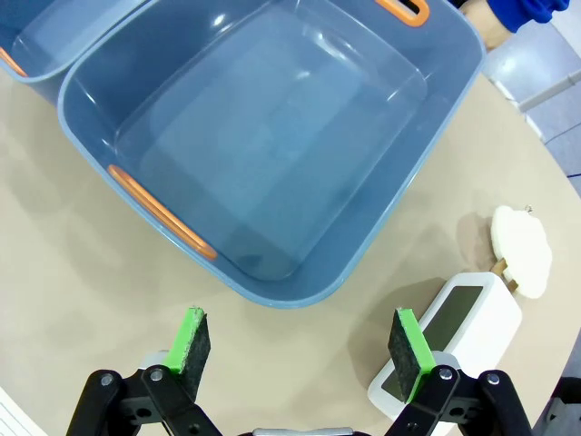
Prompt: Tell me how far into the scene pixel (428, 138) sits, measured from the camera.
Response: 188mm.

Prompt: Tell me how far into the scene pixel (520, 107) sits, measured from the camera.
Response: 1218mm.

Prompt: Tell me how far into the scene pixel (50, 17) sits, measured from the camera.
Response: 235mm.

Prompt: Tell me how far into the scene pixel (14, 193) sits, measured from the camera.
Response: 217mm.

Prompt: Tell me how far into the scene pixel (182, 306) sits, measured from the camera.
Response: 233mm.

